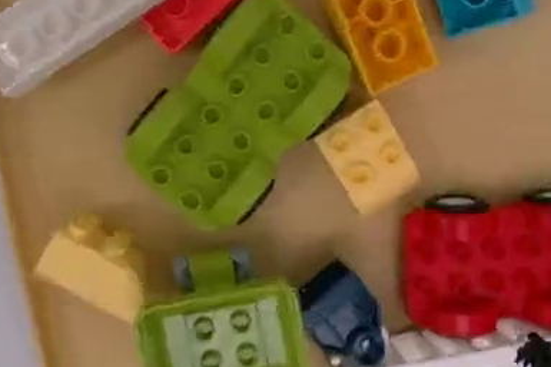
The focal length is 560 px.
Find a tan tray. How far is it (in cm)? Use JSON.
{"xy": [545, 96], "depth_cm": 26.4}
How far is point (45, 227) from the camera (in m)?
0.254
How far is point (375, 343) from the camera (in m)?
0.236
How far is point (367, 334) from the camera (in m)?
0.236
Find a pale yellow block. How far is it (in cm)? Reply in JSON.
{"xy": [364, 149], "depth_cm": 23.9}
